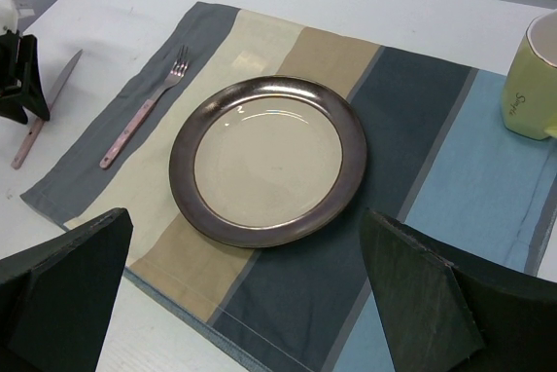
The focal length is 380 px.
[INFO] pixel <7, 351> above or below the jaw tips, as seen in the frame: below
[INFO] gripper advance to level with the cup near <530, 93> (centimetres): 19.8
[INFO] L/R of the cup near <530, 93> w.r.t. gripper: right
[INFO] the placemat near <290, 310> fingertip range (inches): 9.7
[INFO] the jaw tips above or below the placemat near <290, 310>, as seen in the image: above
